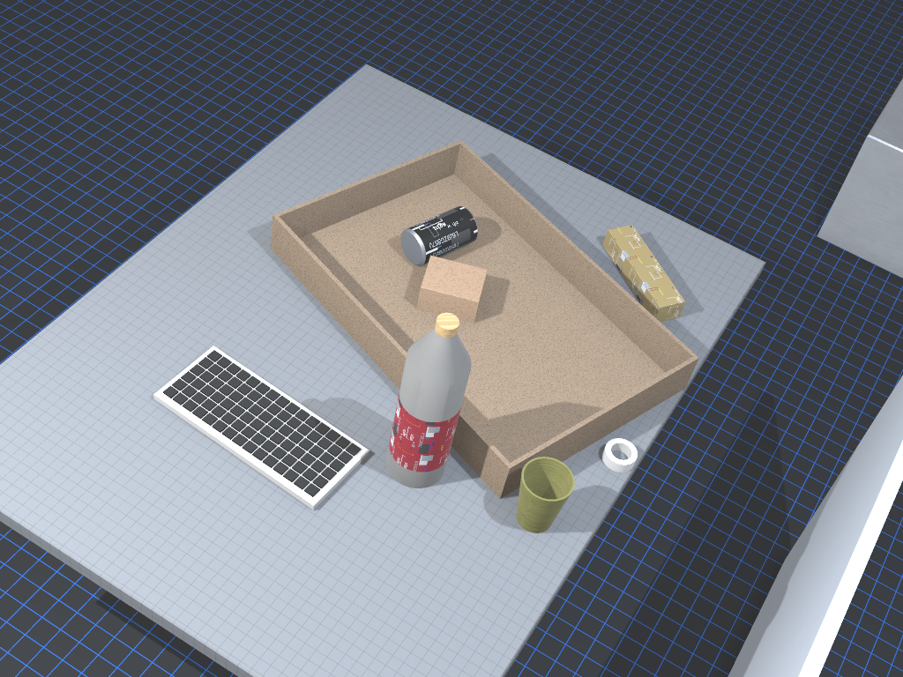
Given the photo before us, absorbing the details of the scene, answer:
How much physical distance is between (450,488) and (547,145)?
191.6 centimetres

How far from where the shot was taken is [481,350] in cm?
206.1

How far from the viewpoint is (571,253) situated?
7.094 ft

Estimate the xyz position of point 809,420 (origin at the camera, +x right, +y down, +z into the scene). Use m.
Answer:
(0.854, 0.194, 3.067)

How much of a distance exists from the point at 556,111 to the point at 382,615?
2290 millimetres

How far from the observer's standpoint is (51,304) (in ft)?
9.64

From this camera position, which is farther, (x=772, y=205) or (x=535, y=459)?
(x=772, y=205)

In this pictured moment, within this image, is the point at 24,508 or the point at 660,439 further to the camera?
the point at 660,439

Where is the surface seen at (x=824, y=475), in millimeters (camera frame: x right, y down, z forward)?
(855, 315, 2957)

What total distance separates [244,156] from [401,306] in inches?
56.27

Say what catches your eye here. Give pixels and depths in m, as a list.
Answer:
- box [451, 288]: 2.073 m
- can [439, 235]: 2.138 m

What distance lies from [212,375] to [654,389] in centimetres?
67.5

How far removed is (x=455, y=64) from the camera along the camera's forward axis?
3801 mm

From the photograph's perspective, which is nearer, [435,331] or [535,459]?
[435,331]

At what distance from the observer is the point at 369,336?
199.2 centimetres

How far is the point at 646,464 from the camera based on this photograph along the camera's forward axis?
114.04 inches

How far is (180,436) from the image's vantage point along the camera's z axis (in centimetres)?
186.0

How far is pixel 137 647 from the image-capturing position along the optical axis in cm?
241.1
